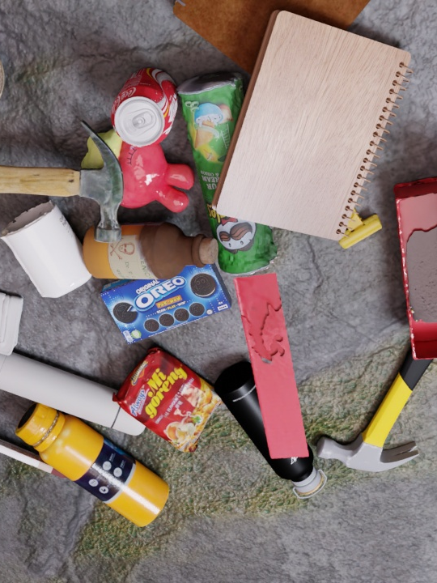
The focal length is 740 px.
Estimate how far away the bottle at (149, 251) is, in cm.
87.0
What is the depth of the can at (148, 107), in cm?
78.9
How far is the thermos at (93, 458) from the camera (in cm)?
106.7
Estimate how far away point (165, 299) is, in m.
0.93
